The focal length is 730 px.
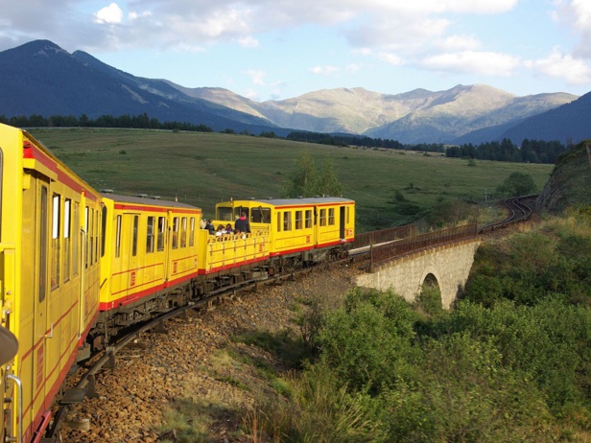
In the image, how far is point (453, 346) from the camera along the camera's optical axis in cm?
1537

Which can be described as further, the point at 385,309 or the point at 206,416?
the point at 385,309

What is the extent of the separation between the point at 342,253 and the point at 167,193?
1469 inches

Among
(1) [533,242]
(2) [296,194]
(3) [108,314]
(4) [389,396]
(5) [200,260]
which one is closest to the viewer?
(4) [389,396]

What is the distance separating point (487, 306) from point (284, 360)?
23453mm

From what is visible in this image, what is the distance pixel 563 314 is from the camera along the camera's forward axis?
26.2 meters

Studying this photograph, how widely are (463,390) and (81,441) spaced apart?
585cm

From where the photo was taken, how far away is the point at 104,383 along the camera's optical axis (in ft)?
35.3

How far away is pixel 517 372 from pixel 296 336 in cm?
536

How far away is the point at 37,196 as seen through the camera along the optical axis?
5.33 m

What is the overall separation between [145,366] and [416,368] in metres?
5.48

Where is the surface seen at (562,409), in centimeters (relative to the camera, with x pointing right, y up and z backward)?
(642, -453, -1744)

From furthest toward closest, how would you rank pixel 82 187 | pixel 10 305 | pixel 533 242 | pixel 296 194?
1. pixel 296 194
2. pixel 533 242
3. pixel 82 187
4. pixel 10 305

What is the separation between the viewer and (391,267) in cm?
3167

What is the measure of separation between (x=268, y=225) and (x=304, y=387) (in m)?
13.1

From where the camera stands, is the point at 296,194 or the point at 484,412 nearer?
the point at 484,412

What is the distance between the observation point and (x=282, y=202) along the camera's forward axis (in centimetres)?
2694

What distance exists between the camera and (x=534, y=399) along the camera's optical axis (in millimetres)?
12784

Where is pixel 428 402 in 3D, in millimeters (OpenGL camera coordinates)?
(1844, -2509, -10064)

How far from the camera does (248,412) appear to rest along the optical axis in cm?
1005

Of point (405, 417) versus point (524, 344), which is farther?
point (524, 344)

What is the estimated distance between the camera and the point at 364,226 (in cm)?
6110

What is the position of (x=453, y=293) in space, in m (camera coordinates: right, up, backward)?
(8.87, -4.07, -40.79)
